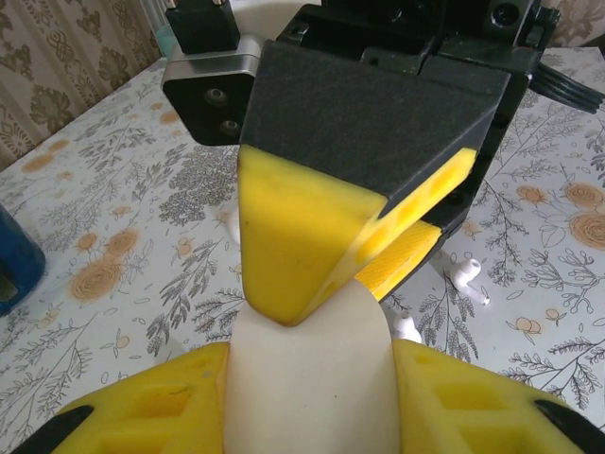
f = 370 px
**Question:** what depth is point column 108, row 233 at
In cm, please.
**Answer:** approx. 35.2 cm

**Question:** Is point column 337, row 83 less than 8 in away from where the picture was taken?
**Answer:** yes

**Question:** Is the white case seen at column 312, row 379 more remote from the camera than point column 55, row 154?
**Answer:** no

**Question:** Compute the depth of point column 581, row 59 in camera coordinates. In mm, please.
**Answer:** approx. 456 mm

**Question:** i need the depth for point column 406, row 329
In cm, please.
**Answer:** approx. 22.0 cm

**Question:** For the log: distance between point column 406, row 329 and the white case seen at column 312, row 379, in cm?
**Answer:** approx. 15.7 cm

